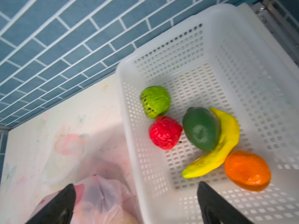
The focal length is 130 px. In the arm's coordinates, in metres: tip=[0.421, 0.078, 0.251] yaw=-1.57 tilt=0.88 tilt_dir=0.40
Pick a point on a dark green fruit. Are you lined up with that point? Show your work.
Dark green fruit: pixel (201, 129)
Where the gripper would land if lowered vertically: (175, 170)
Offset right in the image ≈ 0.064 m
Offset up in the image ≈ 0.075 m
Image right, in the arm's axes = (cos(yaw), sin(yaw)) = (cos(-1.57), sin(-1.57)) = (0.001, -1.000)
Image up, in the arm's axes = (-sin(yaw), cos(yaw)) = (1.000, 0.001)
Move = offset right × image right + offset up × image up = 0.064 × (0.001, -1.000) + 0.075 × (1.000, 0.001) = (0.075, -0.064) m
Goal = tip + move = (0.421, 0.078) + (0.075, -0.064) = (0.496, 0.014) m
Distance to move = √(0.075² + (-0.064)²) = 0.099 m
Lined up (within 0.02 m)? 0.099 ≥ 0.02, so no
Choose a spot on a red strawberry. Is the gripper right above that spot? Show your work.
Red strawberry: pixel (165, 133)
Where the gripper would land if lowered vertically: (175, 170)
Offset right in the image ≈ -0.005 m
Offset up in the image ≈ 0.071 m
Image right, in the arm's axes = (cos(yaw), sin(yaw)) = (cos(-1.57), sin(-1.57)) = (0.001, -1.000)
Image up, in the arm's axes = (-sin(yaw), cos(yaw)) = (1.000, 0.001)
Move = offset right × image right + offset up × image up = -0.005 × (0.001, -1.000) + 0.071 × (1.000, 0.001) = (0.071, 0.005) m
Goal = tip + move = (0.421, 0.078) + (0.071, 0.005) = (0.492, 0.083) m
Distance to move = √(0.071² + 0.005²) = 0.071 m
Lined up (within 0.02 m)? 0.071 ≥ 0.02, so no
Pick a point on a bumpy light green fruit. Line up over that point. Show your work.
Bumpy light green fruit: pixel (155, 101)
Where the gripper would land if lowered vertically: (175, 170)
Offset right in the image ≈ -0.021 m
Offset up in the image ≈ 0.139 m
Image right, in the arm's axes = (cos(yaw), sin(yaw)) = (cos(-1.57), sin(-1.57)) = (0.001, -1.000)
Image up, in the arm's axes = (-sin(yaw), cos(yaw)) = (1.000, 0.001)
Move = offset right × image right + offset up × image up = -0.021 × (0.001, -1.000) + 0.139 × (1.000, 0.001) = (0.139, 0.021) m
Goal = tip + move = (0.421, 0.078) + (0.139, 0.021) = (0.560, 0.099) m
Distance to move = √(0.139² + 0.021²) = 0.141 m
Lined up already (within 0.02 m)? 0.141 ≥ 0.02, so no
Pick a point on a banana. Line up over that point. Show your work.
Banana: pixel (219, 147)
Where the gripper would land if lowered vertically: (175, 170)
Offset right in the image ≈ 0.092 m
Offset up in the image ≈ 0.044 m
Image right, in the arm's axes = (cos(yaw), sin(yaw)) = (cos(-1.57), sin(-1.57)) = (0.001, -1.000)
Image up, in the arm's axes = (-sin(yaw), cos(yaw)) = (1.000, 0.001)
Move = offset right × image right + offset up × image up = 0.092 × (0.001, -1.000) + 0.044 × (1.000, 0.001) = (0.044, -0.092) m
Goal = tip + move = (0.421, 0.078) + (0.044, -0.092) = (0.465, -0.014) m
Distance to move = √(0.044² + (-0.092)²) = 0.102 m
Lined up already (within 0.02 m)? 0.102 ≥ 0.02, so no
